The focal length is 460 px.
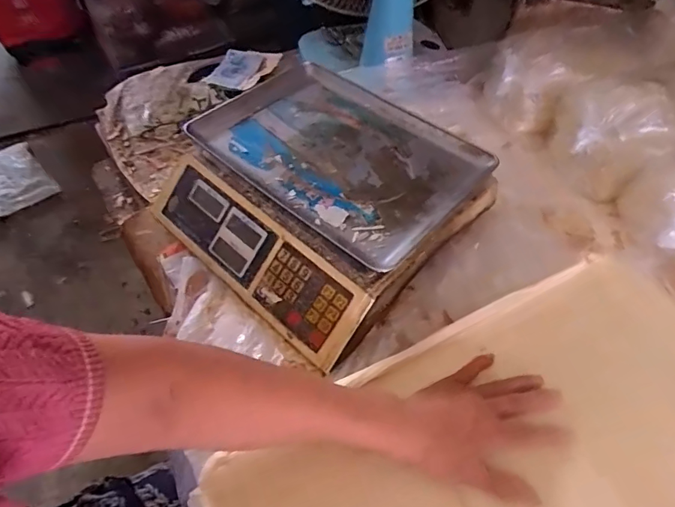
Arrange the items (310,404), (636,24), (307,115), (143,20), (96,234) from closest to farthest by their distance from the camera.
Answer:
(310,404)
(307,115)
(636,24)
(96,234)
(143,20)

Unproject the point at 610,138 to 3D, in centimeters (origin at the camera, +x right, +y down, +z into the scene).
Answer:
(37.0, -15.6, 60.0)

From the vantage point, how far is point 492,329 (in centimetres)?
47.8

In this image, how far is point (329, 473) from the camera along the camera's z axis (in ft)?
1.34

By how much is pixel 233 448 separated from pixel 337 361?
0.533ft

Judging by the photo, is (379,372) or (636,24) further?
(636,24)

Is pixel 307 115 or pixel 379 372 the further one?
pixel 307 115

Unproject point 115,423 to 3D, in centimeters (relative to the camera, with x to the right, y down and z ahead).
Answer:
(-14.4, 11.0, 30.5)

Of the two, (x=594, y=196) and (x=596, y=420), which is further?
(x=594, y=196)

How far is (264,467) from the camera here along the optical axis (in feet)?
1.35

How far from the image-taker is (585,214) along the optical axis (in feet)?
2.07

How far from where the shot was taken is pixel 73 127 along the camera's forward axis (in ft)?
4.59

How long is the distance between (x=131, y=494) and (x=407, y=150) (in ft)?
1.64

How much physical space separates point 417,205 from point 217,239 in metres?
0.25

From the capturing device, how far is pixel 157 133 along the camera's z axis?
77.0cm

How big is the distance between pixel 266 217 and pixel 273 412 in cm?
24.8

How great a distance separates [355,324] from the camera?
471mm

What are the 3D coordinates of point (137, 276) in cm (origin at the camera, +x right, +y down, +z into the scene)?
(-49.9, 5.7, 115.9)

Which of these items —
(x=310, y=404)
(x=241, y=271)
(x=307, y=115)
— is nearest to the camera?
(x=310, y=404)

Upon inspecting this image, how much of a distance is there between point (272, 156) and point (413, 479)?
15.16 inches

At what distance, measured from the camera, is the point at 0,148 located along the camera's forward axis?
1.35 m

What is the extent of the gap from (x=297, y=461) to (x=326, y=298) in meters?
0.16

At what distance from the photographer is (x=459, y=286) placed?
54.6 cm
